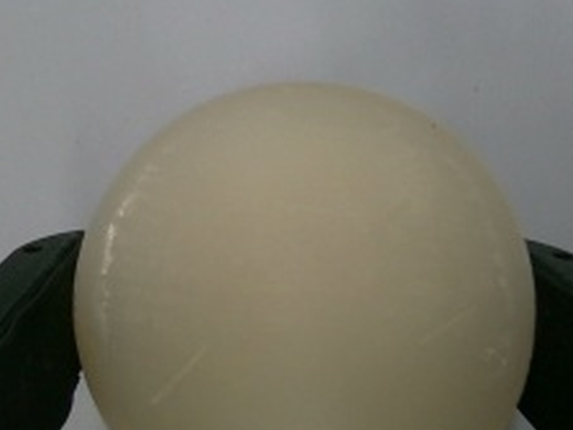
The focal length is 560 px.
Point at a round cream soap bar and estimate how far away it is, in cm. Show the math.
Location: (305, 285)
Opposite edges: (75, 307), (533, 307)
Size in the image = 533 − 75 = 458 px
True size ≈ 5.4 cm
Depth = focal length × true size ÷ size in the image = 560 × 5.4 ÷ 458 = 6.6 cm
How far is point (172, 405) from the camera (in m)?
0.06
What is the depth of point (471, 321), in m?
0.06
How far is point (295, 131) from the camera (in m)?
0.07
